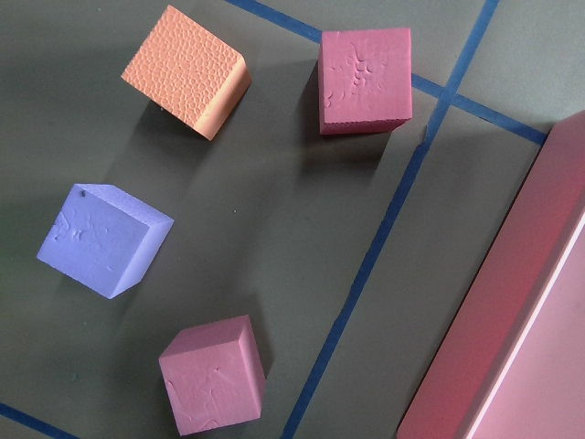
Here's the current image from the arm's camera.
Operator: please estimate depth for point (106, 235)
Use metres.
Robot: 0.296 metres
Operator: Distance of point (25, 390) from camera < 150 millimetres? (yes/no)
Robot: no
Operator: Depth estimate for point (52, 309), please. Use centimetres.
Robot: 35.7 centimetres
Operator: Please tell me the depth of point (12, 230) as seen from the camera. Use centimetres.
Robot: 35.4 centimetres
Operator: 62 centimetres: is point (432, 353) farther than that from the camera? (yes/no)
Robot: no
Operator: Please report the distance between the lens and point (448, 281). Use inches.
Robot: 13.9 inches
